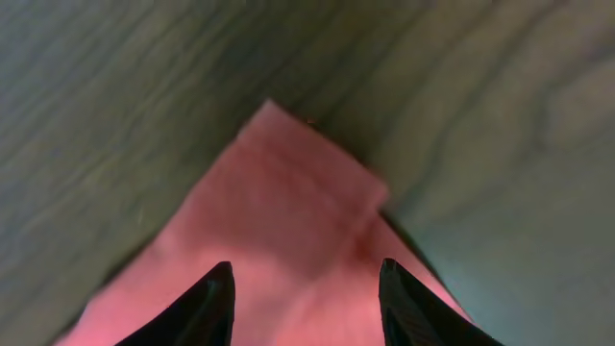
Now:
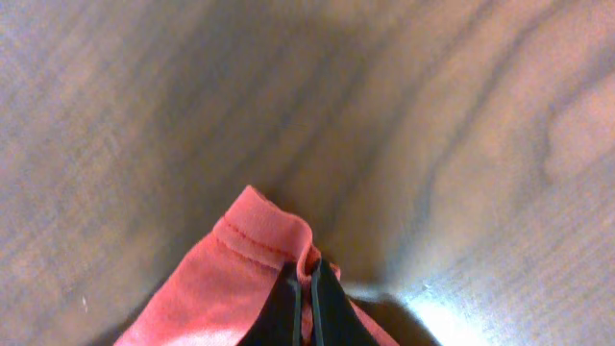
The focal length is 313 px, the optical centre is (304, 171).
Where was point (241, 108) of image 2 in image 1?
[288, 64]
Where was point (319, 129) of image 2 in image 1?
[353, 87]
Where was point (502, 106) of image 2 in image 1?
[509, 78]
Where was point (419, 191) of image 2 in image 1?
[433, 146]
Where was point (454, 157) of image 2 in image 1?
[465, 119]
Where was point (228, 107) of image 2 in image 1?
[277, 62]
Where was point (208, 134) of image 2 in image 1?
[258, 84]
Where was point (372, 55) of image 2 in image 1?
[403, 27]
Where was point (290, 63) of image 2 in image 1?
[333, 30]
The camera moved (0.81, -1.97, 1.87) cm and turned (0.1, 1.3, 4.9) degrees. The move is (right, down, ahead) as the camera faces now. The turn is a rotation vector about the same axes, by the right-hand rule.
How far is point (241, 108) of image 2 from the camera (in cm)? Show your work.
Same point in image 1: (288, 64)
Lens distortion: small
With the camera's turn undone = (288, 64) rotated by (-0.1, -1.3, -4.9) degrees = (272, 66)
Parallax in y = 66 − 108 = -42 px
Pixels from centre = 66 − 171 = -105 px
Depth = (focal length × move down − pixels from centre × move ahead) ÷ parallax = (313 × (-1.97) − (-105) × 1.87) ÷ (-42) = (-616.61 − (-196.35)) ÷ (-42) = -420.26 ÷ (-42) = 10.0 cm
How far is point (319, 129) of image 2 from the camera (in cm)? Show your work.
Same point in image 1: (353, 87)
Lens distortion: small
With the camera's turn undone = (353, 87) rotated by (-0.1, -1.3, -4.9) degrees = (338, 84)
Parallax in y = 84 − 129 = -45 px
Pixels from centre = 84 − 171 = -87 px
Depth = (focal length × move down − pixels from centre × move ahead) ÷ parallax = (313 × (-1.97) − (-87) × 1.87) ÷ (-45) = (-616.61 − (-162.69)) ÷ (-45) = -453.92 ÷ (-45) = 10.1 cm
